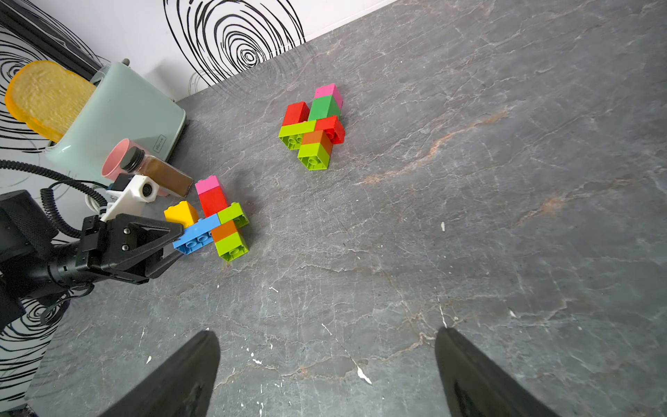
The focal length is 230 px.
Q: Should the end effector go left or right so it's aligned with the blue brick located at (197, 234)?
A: Left
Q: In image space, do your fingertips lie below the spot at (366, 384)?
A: No
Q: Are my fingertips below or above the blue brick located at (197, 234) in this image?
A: Below
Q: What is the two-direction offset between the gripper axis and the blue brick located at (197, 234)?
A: 0.177 m to the left; 0.084 m down
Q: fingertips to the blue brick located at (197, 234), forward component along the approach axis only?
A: 0.203 m
